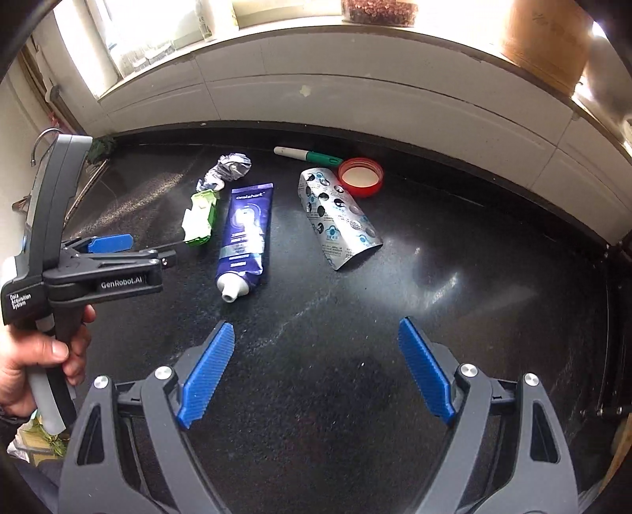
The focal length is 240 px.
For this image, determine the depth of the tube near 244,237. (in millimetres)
239 millimeters.
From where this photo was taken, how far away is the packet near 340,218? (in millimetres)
227 millimeters.
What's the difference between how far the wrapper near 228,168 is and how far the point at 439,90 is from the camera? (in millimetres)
98 millimeters.
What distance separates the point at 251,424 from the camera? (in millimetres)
170 millimeters.
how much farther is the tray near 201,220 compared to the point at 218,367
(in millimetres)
153 millimeters.
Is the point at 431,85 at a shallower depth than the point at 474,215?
Yes.
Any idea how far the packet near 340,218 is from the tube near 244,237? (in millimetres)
98 millimeters.
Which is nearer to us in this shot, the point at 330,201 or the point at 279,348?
The point at 279,348.
